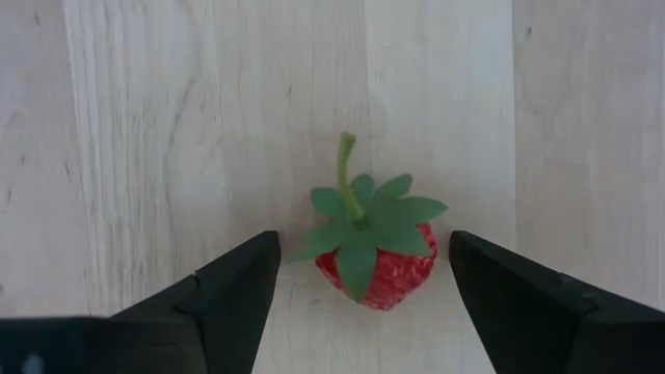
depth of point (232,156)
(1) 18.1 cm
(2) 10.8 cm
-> (2) 10.8 cm
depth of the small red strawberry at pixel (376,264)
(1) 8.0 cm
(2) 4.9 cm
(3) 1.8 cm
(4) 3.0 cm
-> (1) 8.0 cm
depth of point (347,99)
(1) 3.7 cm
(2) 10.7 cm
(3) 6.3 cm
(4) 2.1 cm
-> (2) 10.7 cm
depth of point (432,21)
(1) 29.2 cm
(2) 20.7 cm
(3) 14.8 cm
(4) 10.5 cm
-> (4) 10.5 cm
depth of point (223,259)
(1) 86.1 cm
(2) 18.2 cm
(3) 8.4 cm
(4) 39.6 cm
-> (3) 8.4 cm
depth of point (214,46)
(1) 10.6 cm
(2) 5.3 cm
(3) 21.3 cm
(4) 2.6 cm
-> (1) 10.6 cm
